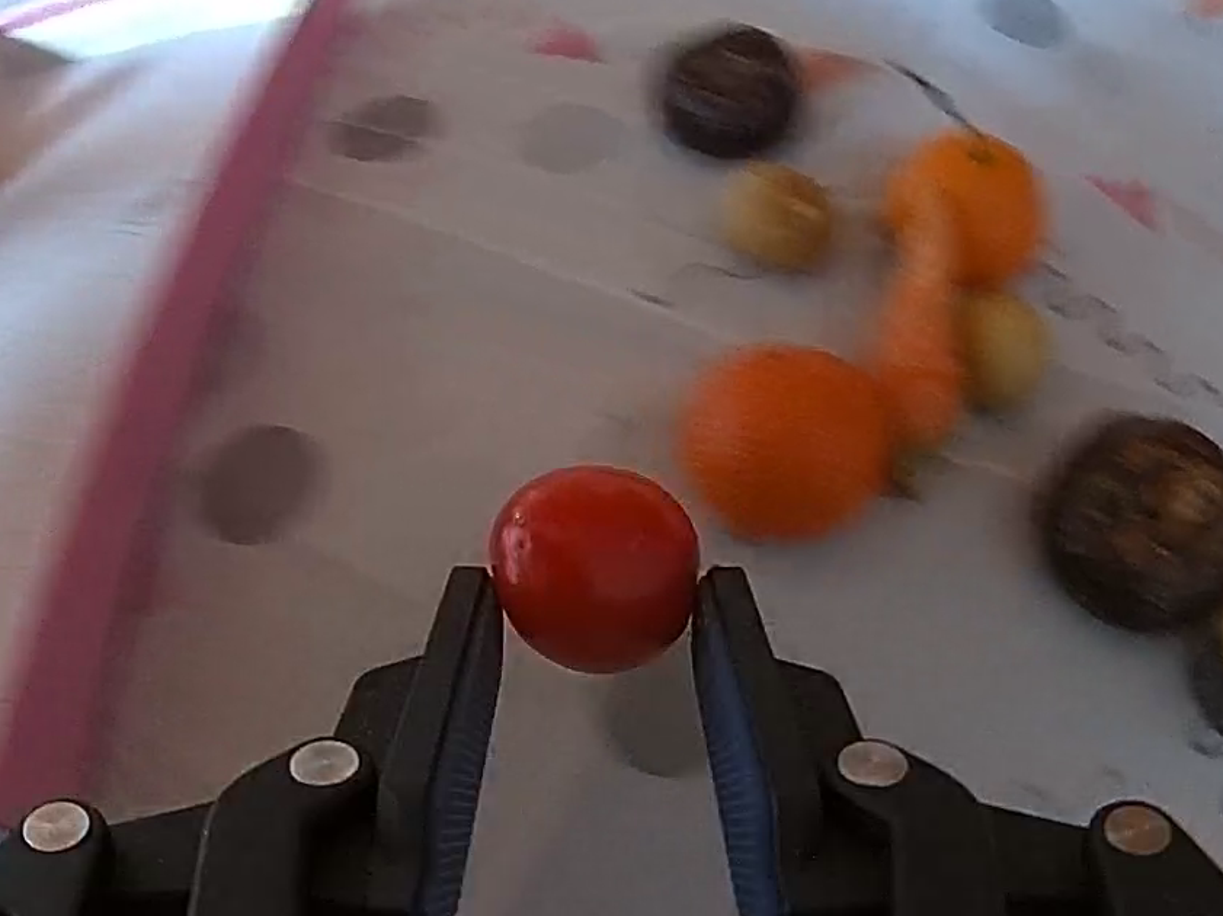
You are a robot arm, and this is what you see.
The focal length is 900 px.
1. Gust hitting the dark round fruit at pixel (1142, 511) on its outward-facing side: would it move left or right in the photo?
left
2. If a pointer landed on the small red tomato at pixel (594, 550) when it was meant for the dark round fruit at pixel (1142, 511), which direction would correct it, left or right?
right
